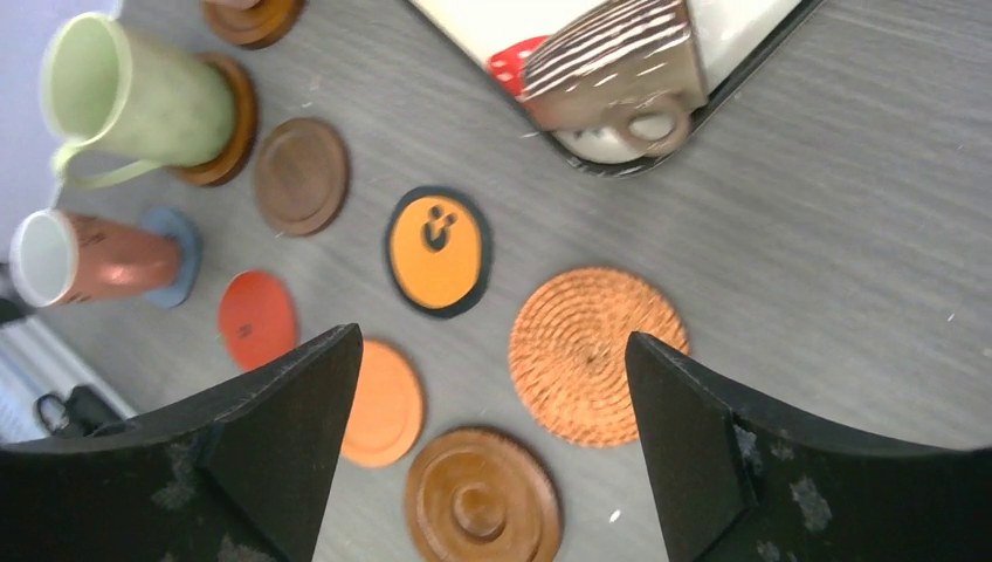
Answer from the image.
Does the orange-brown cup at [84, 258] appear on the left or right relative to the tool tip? From what I can see, left.
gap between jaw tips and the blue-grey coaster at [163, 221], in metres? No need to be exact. I estimate 0.42 metres.
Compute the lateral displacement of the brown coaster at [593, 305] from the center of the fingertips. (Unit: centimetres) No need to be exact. 6 centimetres right.
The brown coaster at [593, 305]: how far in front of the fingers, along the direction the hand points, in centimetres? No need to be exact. Something like 10 centimetres.
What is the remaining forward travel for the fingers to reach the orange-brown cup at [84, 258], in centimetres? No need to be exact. Approx. 15 centimetres.
